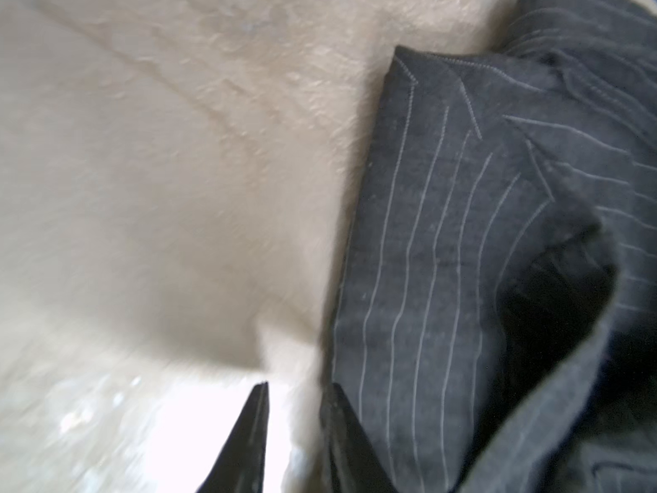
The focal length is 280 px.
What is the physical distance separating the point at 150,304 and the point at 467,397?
5.06 inches

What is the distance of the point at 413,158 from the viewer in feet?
0.352

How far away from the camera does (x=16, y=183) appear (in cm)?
7.5

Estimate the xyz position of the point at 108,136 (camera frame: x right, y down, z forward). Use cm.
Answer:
(-7.0, -3.3, 8.1)

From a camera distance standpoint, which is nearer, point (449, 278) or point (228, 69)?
point (228, 69)

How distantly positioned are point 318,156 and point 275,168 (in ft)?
0.054

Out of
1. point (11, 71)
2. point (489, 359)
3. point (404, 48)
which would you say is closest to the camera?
point (11, 71)

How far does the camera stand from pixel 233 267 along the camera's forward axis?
0.099m

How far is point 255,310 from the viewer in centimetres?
10.3

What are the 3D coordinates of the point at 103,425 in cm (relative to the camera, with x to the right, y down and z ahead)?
(-8.0, 5.9, 9.2)

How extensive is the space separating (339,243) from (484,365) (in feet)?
0.252

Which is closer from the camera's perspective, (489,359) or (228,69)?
(228,69)

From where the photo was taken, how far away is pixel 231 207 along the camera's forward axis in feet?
0.314

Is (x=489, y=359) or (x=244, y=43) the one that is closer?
(x=244, y=43)

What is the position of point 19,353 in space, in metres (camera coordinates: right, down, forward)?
(-0.100, 0.033, 0.081)

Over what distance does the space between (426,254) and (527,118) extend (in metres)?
0.060

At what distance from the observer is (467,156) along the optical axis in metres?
0.111

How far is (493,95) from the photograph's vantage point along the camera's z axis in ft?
0.359

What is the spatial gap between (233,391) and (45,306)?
0.069 metres

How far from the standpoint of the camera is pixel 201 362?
10.0 centimetres

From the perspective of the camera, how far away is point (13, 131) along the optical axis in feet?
0.239

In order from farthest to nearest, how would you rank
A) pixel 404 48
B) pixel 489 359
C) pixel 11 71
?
pixel 489 359 > pixel 404 48 > pixel 11 71
